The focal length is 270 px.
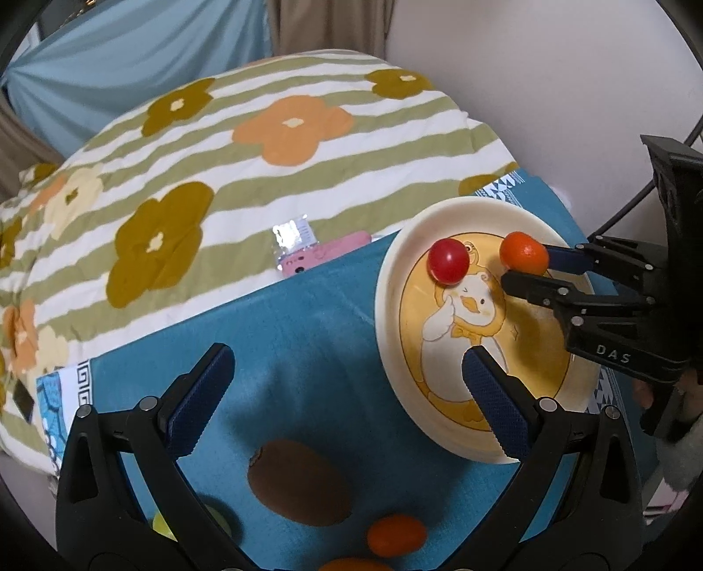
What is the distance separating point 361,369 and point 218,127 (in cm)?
67.6

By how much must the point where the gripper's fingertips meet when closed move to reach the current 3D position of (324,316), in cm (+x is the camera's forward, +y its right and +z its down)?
(5.8, -1.7, -0.1)

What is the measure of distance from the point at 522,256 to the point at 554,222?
149mm

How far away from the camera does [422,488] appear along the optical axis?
0.432ft

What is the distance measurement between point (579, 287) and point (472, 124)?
0.568m

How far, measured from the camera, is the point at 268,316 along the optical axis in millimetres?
188

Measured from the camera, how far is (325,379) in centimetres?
16.8

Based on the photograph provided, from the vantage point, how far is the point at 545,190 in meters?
0.252

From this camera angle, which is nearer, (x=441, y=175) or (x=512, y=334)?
(x=512, y=334)

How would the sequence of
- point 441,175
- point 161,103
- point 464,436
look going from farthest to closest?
point 161,103 > point 441,175 > point 464,436

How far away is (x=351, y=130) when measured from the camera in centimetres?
57.2

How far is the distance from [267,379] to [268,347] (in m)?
0.023

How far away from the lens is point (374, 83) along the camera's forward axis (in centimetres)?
68.9

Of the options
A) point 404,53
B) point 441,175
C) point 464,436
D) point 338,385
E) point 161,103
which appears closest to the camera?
point 464,436

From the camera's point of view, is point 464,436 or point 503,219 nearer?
point 464,436

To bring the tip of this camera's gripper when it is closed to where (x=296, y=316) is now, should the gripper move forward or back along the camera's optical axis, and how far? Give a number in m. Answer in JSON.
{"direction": "forward", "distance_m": 0.058}

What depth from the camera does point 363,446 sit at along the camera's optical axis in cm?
14.7

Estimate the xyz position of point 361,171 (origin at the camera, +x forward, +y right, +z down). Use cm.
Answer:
(51.4, 2.5, -19.5)

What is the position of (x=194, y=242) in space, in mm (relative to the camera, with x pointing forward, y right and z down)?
(411, -265, -46)

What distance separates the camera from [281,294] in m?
0.198

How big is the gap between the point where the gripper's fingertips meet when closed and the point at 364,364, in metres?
0.052

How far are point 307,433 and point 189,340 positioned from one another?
4.39 inches

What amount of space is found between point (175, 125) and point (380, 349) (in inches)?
32.45

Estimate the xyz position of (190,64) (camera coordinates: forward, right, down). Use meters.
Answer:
(0.791, -0.714, -0.919)

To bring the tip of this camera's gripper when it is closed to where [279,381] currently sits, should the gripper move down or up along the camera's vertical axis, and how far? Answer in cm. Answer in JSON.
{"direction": "down", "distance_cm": 4.0}

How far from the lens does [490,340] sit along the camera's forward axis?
0.576ft

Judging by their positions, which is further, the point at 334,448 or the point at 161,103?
the point at 161,103
